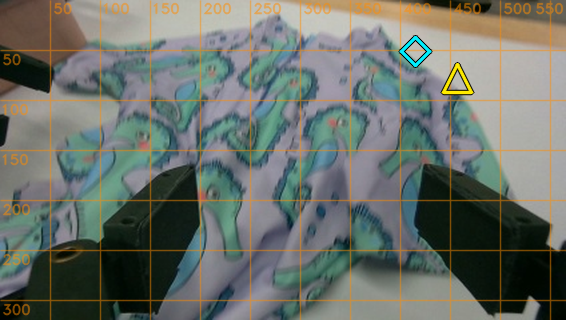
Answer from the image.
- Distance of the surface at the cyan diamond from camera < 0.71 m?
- Yes.
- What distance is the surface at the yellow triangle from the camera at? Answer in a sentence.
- From where the picture was taken, the surface at the yellow triangle is about 0.259 m away.
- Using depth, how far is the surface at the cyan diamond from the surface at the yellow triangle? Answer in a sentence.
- The straight-line distance between the surface at the cyan diamond and the surface at the yellow triangle is 0.053 m.
